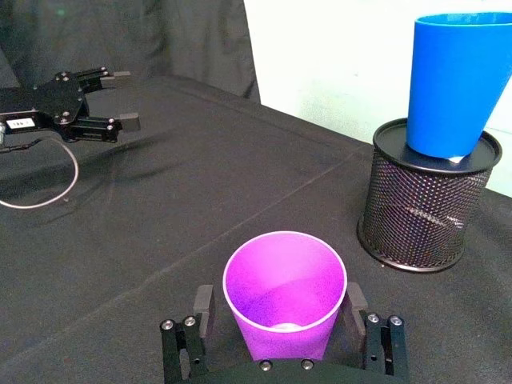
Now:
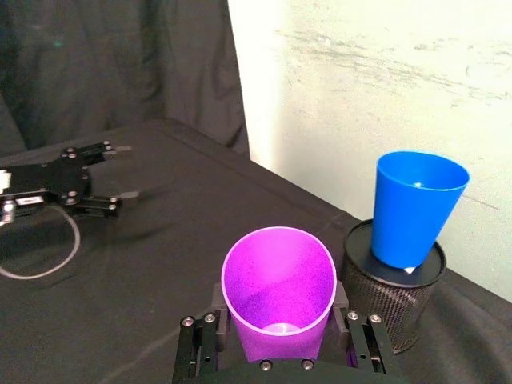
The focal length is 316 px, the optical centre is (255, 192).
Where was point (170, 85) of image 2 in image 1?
[176, 39]
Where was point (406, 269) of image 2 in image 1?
[451, 158]
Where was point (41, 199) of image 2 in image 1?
[33, 122]
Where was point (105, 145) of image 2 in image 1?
[101, 70]
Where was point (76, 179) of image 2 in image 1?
[70, 100]
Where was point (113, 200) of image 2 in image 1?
[110, 121]
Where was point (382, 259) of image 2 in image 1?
[420, 151]
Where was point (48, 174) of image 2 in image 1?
[39, 96]
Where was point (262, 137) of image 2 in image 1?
[275, 96]
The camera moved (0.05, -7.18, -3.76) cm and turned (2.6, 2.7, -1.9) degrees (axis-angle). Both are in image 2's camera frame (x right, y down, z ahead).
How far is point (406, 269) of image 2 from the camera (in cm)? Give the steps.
Same point in image 1: (451, 158)
Lens distortion: small
Corrected for the turn = (451, 158) rotated by (-2.6, -2.7, 1.9) degrees = (431, 179)
Shift in y = 179 − 269 = -90 px
Pixels from centre = 179 − 192 = -13 px
Depth = (focal length × move down − pixels from centre × move ahead) ÷ shift = (316 × (-7.18) − (-13) × (-3.76)) ÷ (-90) = (-2268.88 − 48.88) ÷ (-90) = -2317.76 ÷ (-90) = 25.8 cm
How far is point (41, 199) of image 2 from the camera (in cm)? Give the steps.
Same point in image 1: (33, 122)
Lens distortion: small
Corrected for the turn = (33, 122) rotated by (-2.6, -2.7, 1.9) degrees = (15, 127)
Shift in y = 127 − 199 = -72 px
Pixels from centre = 127 − 192 = -65 px
Depth = (focal length × move down − pixels from centre × move ahead) ÷ shift = (316 × (-7.18) − (-65) × (-3.76)) ÷ (-72) = (-2268.88 − 244.4) ÷ (-72) = -2513.28 ÷ (-72) = 34.9 cm
